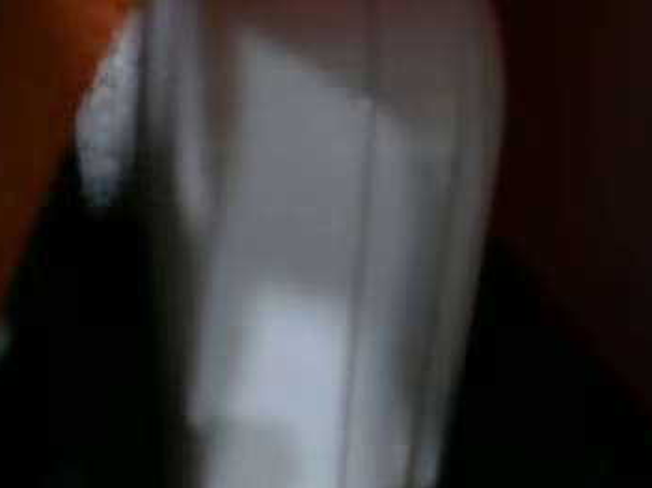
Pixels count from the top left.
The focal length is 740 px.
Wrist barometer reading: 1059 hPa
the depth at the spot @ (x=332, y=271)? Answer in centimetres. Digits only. 6.0
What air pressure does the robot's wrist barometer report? The wrist barometer reports 1059 hPa.
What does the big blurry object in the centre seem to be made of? It looks smooth and slightly shiny, perhaps plastic or metal, though the blur makes it hard to be sure.
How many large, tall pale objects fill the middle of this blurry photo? There is one large pale object in the middle.
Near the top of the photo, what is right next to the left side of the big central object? A small, speckled whitish patch
